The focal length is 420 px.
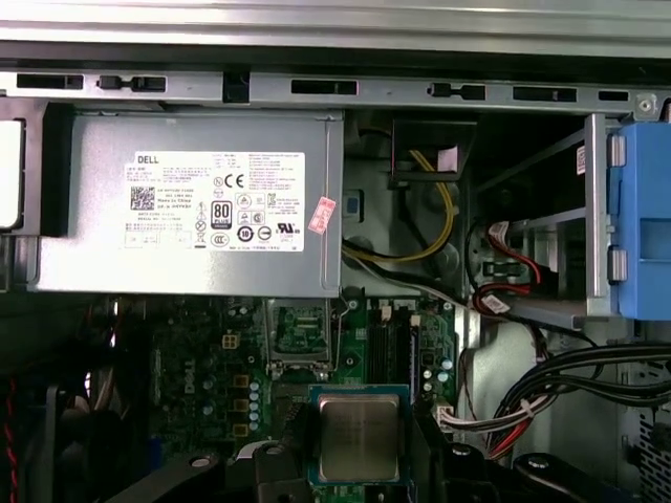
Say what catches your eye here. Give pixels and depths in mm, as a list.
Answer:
- socket (296, 328): 317 mm
- power supply (189, 200): 177 mm
- cpu (358, 436): 151 mm

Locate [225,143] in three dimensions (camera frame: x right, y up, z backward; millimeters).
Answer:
(-46, 49, -178)

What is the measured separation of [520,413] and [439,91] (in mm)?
206

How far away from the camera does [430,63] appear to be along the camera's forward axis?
0.17 m

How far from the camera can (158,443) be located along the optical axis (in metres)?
0.31

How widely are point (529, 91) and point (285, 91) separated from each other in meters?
0.10

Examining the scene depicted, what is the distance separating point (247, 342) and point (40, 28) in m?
0.22

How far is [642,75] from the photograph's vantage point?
0.17 meters

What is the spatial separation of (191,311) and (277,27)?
0.22 meters

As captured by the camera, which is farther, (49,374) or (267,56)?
(49,374)

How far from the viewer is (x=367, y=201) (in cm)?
33.1

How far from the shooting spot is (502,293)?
0.26 metres

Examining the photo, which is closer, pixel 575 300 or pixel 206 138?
pixel 206 138

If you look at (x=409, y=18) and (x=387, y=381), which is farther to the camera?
(x=387, y=381)

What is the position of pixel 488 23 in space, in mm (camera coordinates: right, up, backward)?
(62, 94, -165)

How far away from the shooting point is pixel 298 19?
0.537 ft

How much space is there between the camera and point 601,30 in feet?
0.54

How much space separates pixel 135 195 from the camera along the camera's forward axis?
177 millimetres
